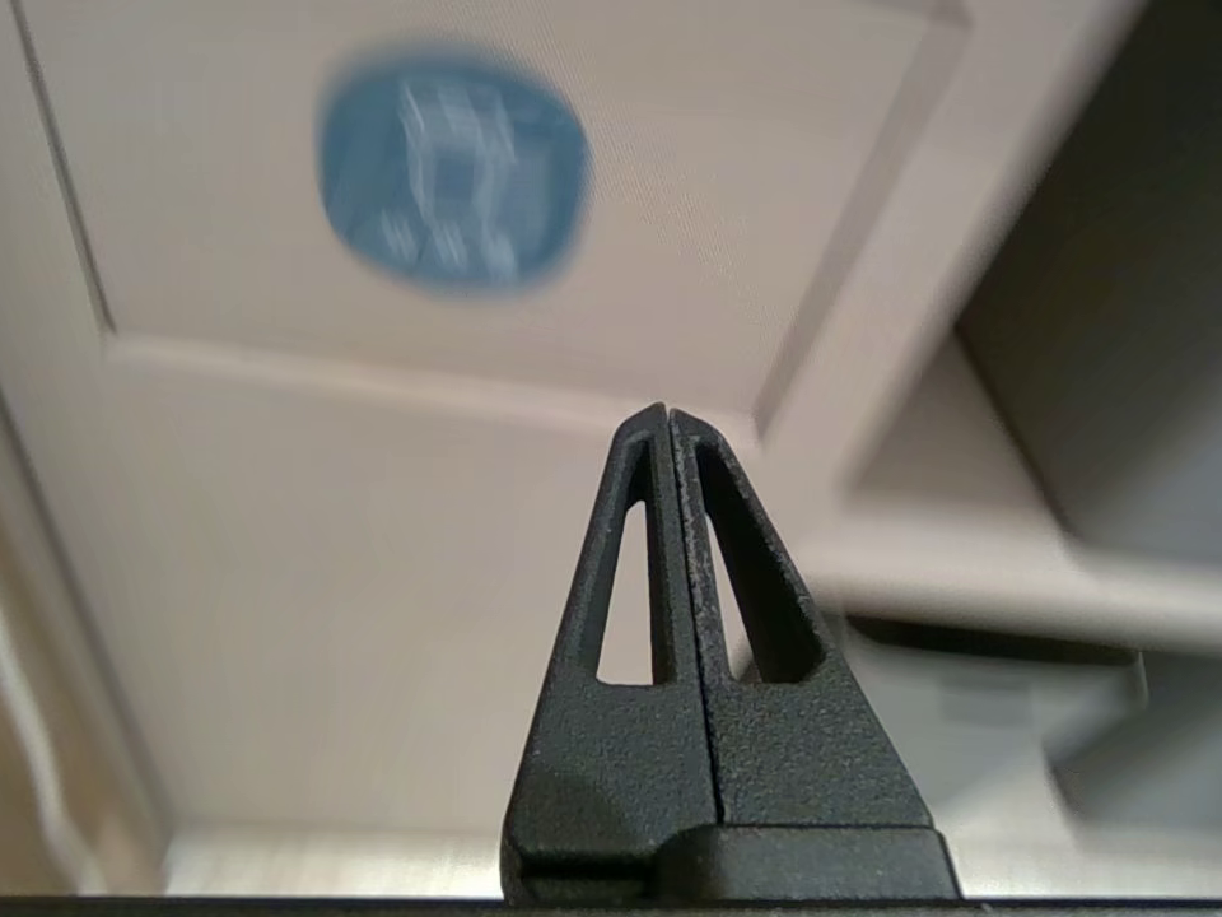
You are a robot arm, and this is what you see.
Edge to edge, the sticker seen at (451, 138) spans 9.7 cm.
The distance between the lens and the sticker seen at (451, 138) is 29.9 cm.
